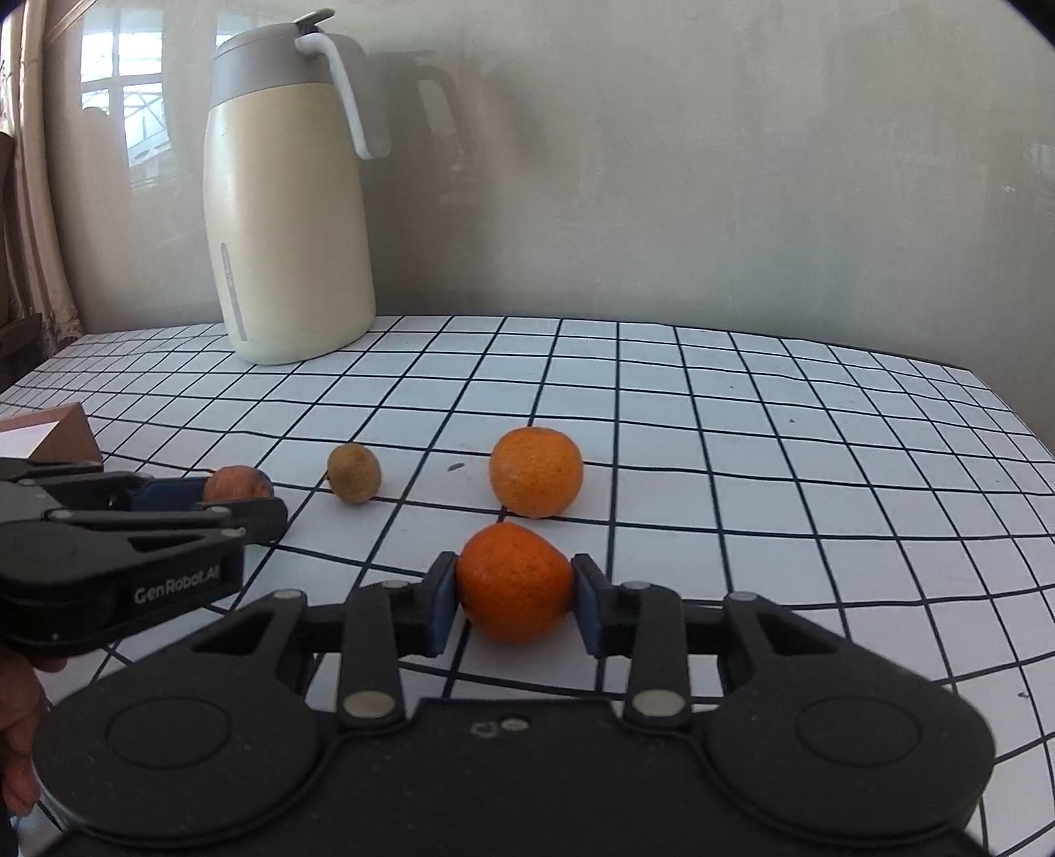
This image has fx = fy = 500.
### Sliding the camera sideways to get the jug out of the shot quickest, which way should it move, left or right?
Right

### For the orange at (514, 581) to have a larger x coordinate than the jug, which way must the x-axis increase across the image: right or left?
Right

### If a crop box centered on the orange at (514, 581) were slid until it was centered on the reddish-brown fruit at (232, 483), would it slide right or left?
Left

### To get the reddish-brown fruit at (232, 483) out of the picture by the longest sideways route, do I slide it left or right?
Right

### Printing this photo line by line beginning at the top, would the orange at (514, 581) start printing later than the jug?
Yes

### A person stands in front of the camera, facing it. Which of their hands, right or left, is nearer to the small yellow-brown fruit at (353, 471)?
Right

